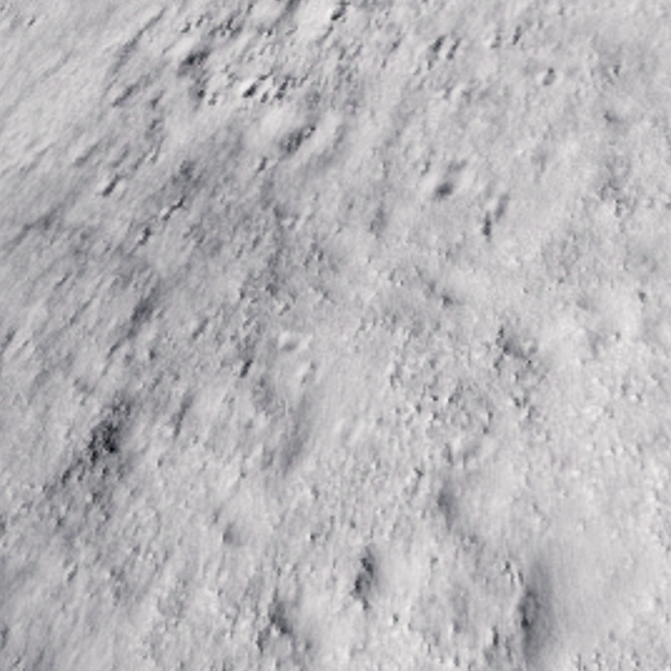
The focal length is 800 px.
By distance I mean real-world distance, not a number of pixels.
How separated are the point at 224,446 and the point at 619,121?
7736 millimetres

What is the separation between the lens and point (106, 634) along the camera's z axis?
1038 centimetres

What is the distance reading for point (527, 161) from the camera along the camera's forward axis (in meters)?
12.3

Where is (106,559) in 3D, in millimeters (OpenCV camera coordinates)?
(-2727, 2700, 11085)

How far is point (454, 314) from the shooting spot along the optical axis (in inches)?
440

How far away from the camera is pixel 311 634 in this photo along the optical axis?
929 centimetres

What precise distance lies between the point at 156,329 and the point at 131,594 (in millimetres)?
4334

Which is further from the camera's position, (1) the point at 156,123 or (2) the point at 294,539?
(1) the point at 156,123

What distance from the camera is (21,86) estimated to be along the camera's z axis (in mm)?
19819

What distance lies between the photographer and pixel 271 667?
30.5ft

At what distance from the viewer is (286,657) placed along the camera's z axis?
9270 mm

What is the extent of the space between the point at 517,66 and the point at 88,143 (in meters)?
9.21

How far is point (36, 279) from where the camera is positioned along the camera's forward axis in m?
15.4

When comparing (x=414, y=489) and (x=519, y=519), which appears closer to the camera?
(x=519, y=519)

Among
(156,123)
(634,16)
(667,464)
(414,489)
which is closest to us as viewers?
(667,464)

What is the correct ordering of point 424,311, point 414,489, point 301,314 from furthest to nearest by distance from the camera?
point 301,314, point 424,311, point 414,489

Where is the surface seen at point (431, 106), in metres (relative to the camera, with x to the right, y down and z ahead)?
(1.81, -4.25, 14.25)

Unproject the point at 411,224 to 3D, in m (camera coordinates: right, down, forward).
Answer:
(1.28, -1.82, 12.66)

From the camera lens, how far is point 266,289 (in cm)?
1319

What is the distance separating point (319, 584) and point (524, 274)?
4.78 meters

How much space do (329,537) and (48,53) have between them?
15.6 meters

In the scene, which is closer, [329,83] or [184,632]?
[184,632]

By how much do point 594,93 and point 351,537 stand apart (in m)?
8.11
